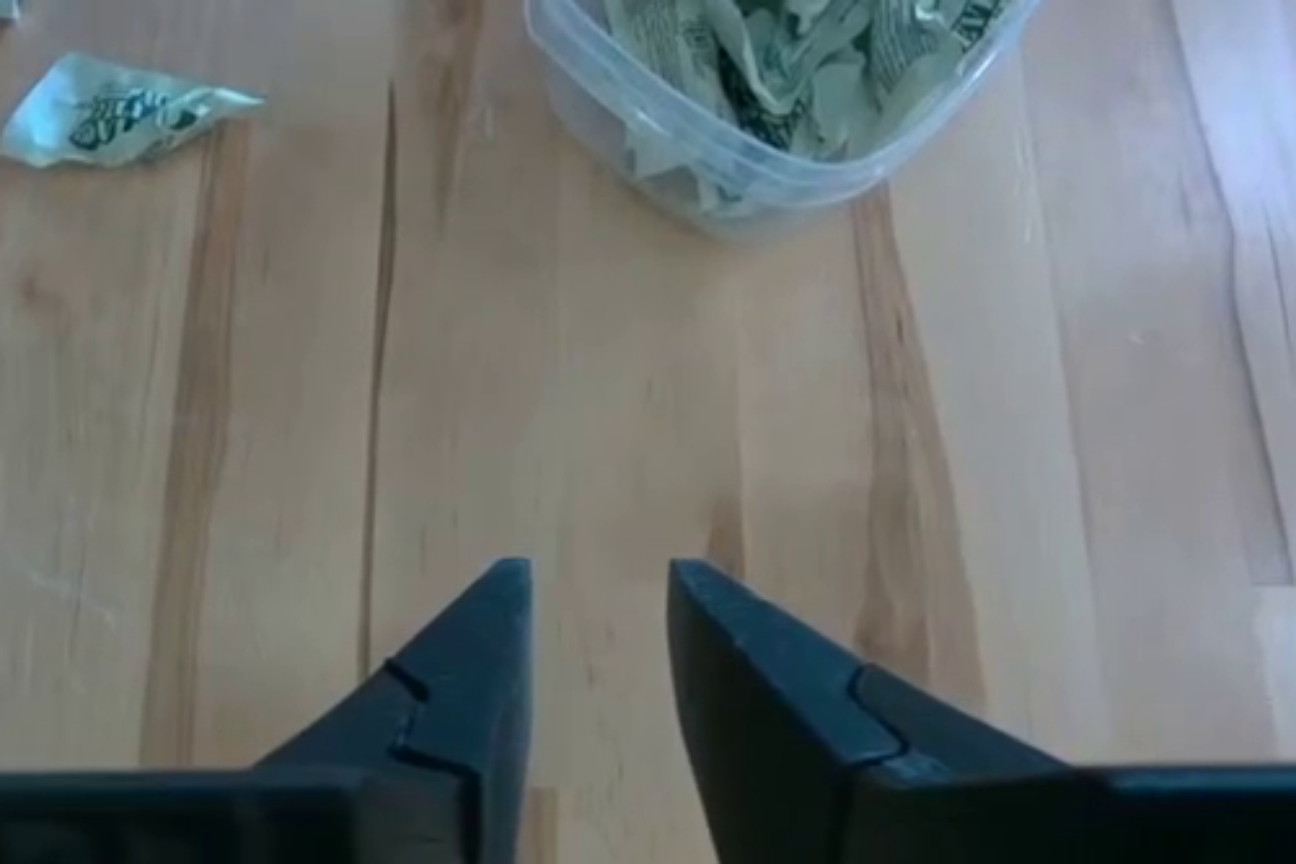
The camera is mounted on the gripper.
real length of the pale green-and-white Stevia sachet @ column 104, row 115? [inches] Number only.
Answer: 2.1
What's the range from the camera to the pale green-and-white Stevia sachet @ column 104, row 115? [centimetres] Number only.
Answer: 19.4
